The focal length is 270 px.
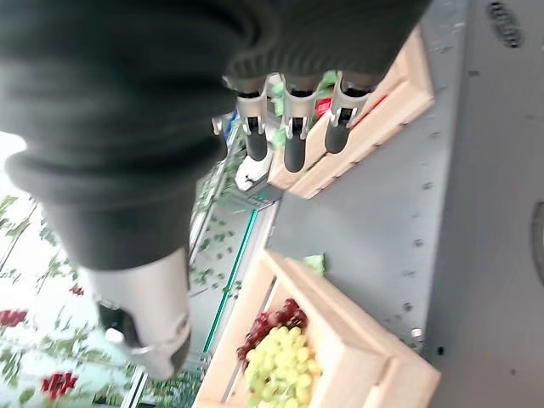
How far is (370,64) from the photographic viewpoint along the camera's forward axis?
7.9 centimetres

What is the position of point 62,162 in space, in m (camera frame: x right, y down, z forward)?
(-0.036, -0.010, 0.049)

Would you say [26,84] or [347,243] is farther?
[347,243]

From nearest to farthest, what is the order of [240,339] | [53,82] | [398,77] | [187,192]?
[53,82]
[187,192]
[398,77]
[240,339]

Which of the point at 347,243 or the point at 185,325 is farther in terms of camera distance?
the point at 347,243

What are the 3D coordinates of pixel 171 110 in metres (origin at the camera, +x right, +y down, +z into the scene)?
(-0.017, -0.020, 0.050)

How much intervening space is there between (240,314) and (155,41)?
546mm

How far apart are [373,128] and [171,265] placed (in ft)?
1.516

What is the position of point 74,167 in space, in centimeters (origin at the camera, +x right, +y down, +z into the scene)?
(-3.4, -0.9, 4.9)

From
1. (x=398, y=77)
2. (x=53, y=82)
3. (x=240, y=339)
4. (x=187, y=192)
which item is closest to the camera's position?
(x=53, y=82)

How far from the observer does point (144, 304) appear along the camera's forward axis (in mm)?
67

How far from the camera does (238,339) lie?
21.15 inches

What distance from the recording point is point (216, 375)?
0.525 metres

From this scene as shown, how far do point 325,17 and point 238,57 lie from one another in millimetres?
22

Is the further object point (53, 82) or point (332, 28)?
point (332, 28)

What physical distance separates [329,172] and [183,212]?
0.538 metres

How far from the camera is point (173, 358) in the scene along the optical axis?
0.078 metres

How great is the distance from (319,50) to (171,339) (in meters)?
0.089

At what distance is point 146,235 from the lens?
6.0 centimetres

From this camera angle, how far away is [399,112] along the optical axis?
0.409m

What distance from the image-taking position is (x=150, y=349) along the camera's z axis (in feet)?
0.239

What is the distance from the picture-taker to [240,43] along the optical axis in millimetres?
56
